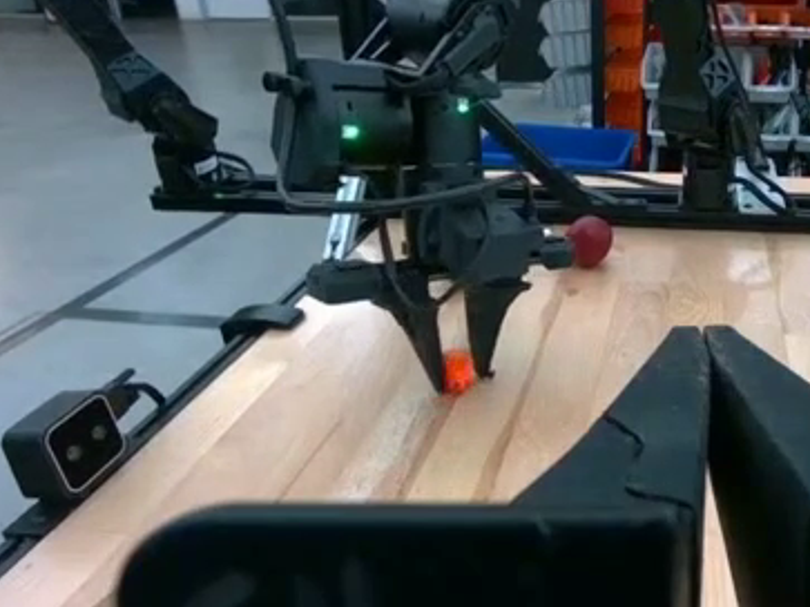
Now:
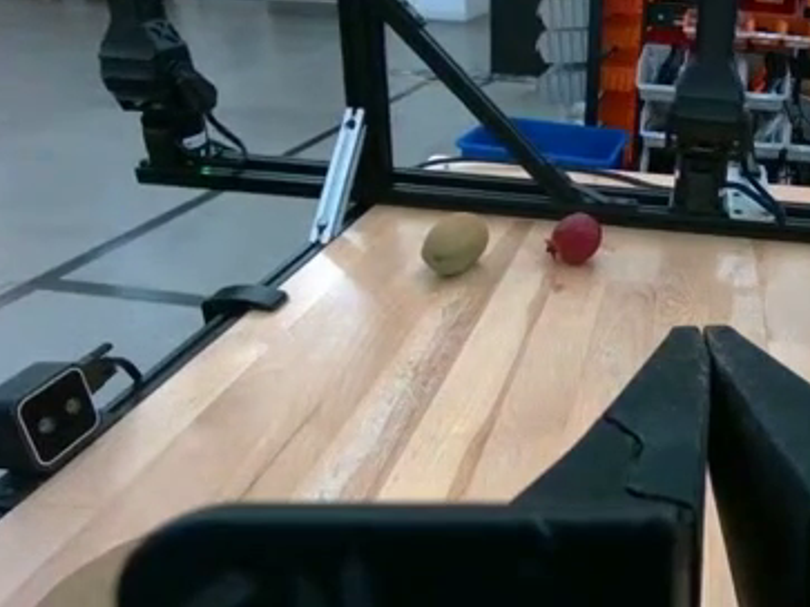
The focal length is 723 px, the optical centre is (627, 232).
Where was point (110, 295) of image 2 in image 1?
[133, 321]
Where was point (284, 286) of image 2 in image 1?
[300, 304]
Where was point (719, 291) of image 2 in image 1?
[732, 286]
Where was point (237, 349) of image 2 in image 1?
[257, 368]
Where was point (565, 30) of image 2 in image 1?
[568, 33]
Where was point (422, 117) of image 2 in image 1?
hidden
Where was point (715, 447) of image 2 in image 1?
on the gripper
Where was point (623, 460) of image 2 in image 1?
on the gripper
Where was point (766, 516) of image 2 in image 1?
on the gripper
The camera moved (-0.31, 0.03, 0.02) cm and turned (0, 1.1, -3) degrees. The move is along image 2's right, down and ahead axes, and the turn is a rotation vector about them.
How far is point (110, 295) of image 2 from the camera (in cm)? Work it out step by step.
Same point in image 1: (133, 321)
Lens distortion: small
Without the rotation = (133, 321) rotated by (0, -1.1, 3) degrees = (108, 296)
Parallax in x = 108 - 110 = -2 px, too small to triangulate
Depth by eye ≈ 215.8 cm
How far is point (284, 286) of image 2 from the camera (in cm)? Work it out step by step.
Same point in image 1: (300, 304)
Lens distortion: small
Without the rotation = (300, 304) rotated by (0, -1.1, 3) degrees = (280, 287)
Parallax in x = 280 - 284 = -4 px, too small to triangulate
Depth by eye ≈ 61.6 cm
